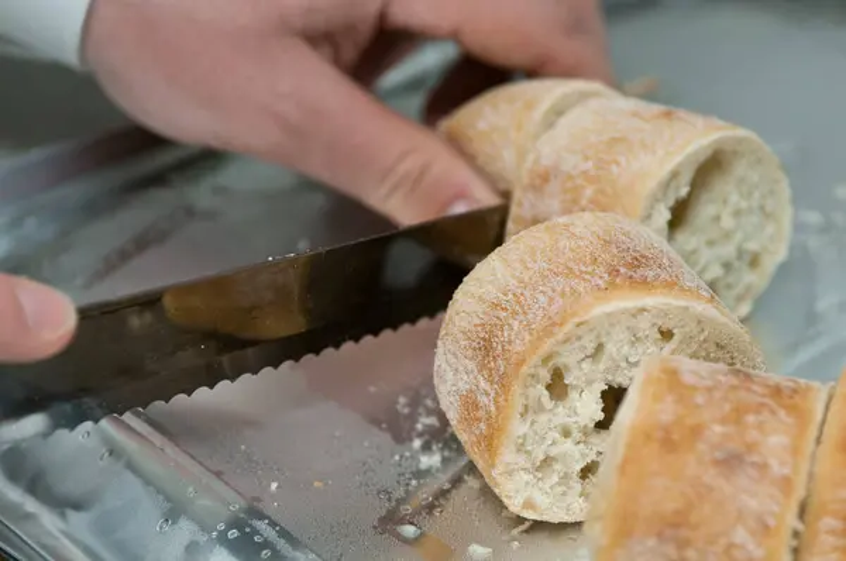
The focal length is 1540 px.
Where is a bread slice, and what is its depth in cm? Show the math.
Location: (567, 351)
Edge pixels: (471, 458), (663, 241)
Span in the image = √((663 - 471)² + (458 - 241)²) = 290 px
Physical span ≈ 7.0 cm
Distance = focal length · physical span / span in the image = 1540 · 7.0 / 290 = 37.2 cm
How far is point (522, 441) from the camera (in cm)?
37.2
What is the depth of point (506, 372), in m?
0.367
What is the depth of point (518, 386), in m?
0.365
